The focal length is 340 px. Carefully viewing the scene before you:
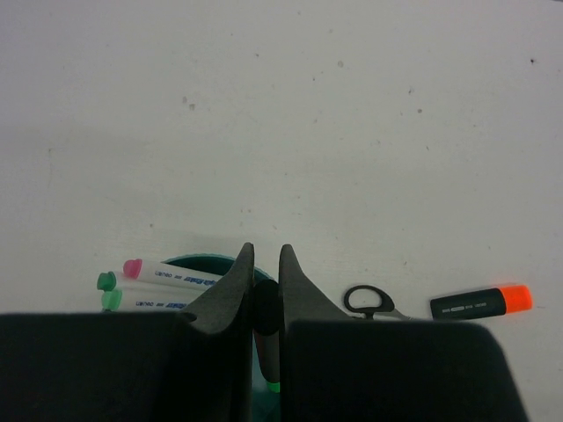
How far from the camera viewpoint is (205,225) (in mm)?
335

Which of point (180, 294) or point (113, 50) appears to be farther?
point (113, 50)

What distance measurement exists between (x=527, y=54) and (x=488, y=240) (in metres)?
0.269

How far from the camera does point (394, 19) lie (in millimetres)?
431

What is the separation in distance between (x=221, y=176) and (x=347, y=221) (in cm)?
13.8

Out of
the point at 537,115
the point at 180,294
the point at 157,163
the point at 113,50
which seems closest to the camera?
the point at 180,294

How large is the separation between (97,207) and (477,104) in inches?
17.52

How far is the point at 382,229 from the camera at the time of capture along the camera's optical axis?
0.361 meters

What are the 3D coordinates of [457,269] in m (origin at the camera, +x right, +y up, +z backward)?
(0.182, -0.059, -0.362)

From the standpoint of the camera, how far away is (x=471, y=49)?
43.8cm

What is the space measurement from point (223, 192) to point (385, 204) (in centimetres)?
17.2

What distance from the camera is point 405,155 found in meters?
0.386

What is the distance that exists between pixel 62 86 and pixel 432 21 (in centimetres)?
44.5

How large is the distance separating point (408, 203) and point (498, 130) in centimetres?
15.9

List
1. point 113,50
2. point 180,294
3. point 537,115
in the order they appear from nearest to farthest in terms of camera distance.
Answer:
point 180,294 → point 113,50 → point 537,115

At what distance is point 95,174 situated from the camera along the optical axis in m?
0.332

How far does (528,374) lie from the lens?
0.346 metres

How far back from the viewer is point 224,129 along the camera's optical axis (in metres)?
0.362

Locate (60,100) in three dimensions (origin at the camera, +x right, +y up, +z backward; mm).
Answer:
(-230, 115, -345)

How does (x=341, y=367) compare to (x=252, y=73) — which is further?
(x=252, y=73)

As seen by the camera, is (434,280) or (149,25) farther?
(149,25)

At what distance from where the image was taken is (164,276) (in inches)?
8.75

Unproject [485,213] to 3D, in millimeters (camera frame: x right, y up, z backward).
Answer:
(223, 0, -383)
